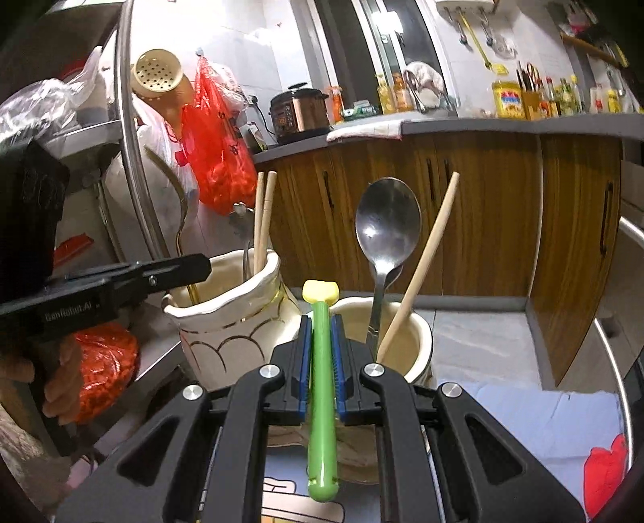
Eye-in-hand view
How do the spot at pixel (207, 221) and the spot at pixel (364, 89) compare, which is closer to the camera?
Of the two, the spot at pixel (207, 221) and the spot at pixel (364, 89), the one nearest the camera is the spot at pixel (207, 221).

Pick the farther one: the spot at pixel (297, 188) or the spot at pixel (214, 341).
Of the two, the spot at pixel (297, 188) and the spot at pixel (214, 341), the farther is the spot at pixel (297, 188).

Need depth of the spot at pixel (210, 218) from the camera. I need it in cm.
The spot at pixel (210, 218) appears at a camera distance of 86.9 cm.

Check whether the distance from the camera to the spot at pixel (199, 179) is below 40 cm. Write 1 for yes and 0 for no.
0

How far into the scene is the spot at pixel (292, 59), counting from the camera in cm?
The depth of the spot at pixel (292, 59) is 110.0 cm.

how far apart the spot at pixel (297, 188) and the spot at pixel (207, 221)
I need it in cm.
The spot at pixel (297, 188) and the spot at pixel (207, 221) sit about 40.3 cm from each other.

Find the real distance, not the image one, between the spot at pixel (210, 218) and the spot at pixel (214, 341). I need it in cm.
The real-world distance between the spot at pixel (210, 218) and the spot at pixel (214, 341) is approximately 85.7 cm.

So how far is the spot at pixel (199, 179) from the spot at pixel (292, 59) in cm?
The distance from the spot at pixel (199, 179) to the spot at pixel (292, 59) is 105.3 cm.

